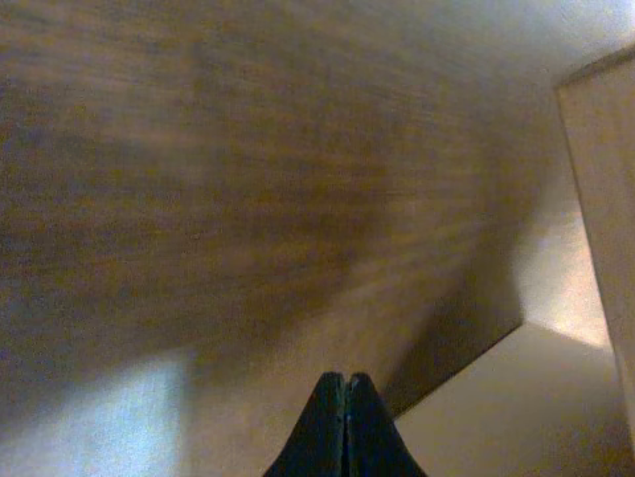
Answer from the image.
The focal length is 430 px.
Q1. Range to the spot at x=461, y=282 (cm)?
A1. 18.5 centimeters

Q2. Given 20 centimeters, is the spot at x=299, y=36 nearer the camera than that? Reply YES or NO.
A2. YES

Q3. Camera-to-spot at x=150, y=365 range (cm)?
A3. 8.7 centimeters

